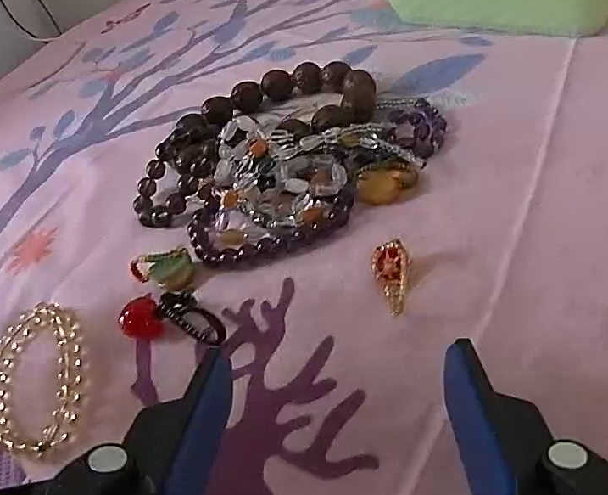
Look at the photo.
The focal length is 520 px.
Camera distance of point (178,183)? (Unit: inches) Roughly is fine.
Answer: I'd say 9 inches.
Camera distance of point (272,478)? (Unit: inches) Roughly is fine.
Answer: I'd say 5 inches.
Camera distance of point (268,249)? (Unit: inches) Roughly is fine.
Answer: I'd say 8 inches.
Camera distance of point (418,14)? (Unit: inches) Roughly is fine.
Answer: I'd say 11 inches.
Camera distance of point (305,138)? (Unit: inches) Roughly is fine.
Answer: I'd say 8 inches.
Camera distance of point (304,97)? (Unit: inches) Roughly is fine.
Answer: I'd say 10 inches.
